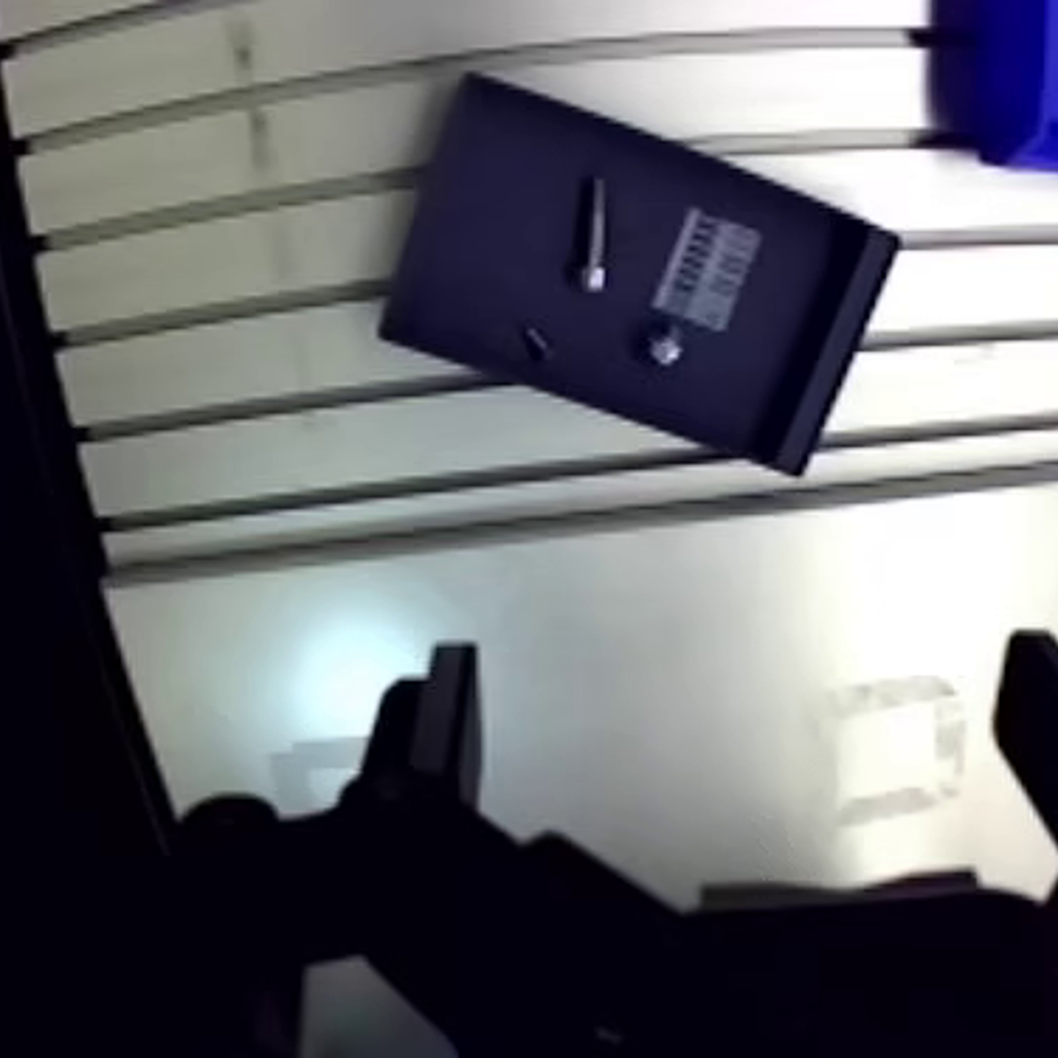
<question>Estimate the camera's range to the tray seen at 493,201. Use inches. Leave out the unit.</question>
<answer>18.6</answer>
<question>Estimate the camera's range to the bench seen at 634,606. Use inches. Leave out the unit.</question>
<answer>21.7</answer>
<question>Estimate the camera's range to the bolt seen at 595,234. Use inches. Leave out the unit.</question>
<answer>18.5</answer>
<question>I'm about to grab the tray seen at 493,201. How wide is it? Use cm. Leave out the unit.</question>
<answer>12.9</answer>
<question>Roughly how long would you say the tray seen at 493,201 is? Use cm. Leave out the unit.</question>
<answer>21.2</answer>
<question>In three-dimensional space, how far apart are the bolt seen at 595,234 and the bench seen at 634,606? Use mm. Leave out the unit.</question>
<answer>190</answer>
